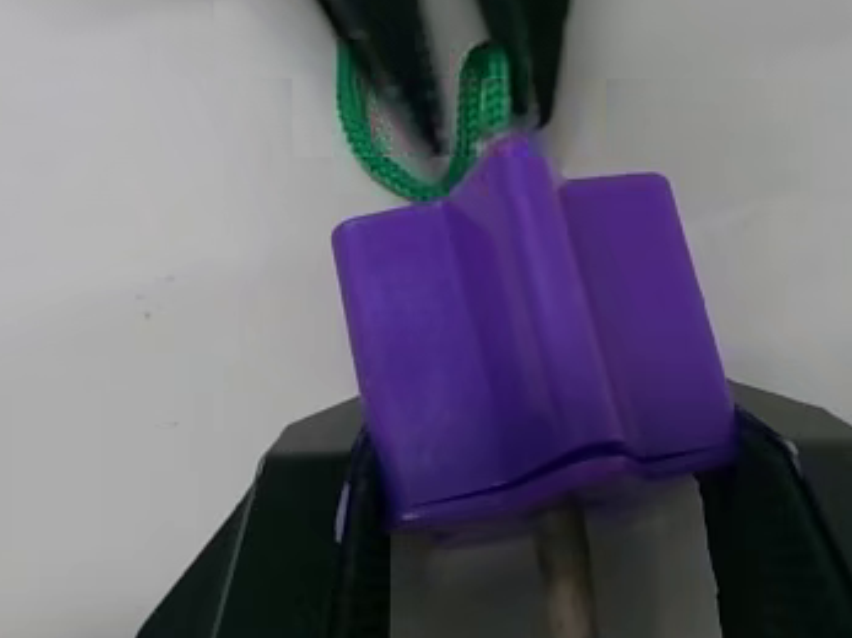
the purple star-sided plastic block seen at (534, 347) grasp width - 3.1 cm.
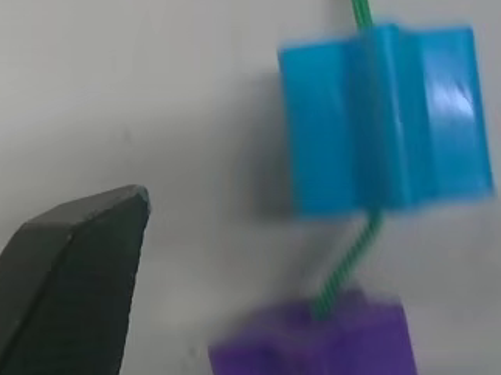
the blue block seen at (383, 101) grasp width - 3.0 cm.
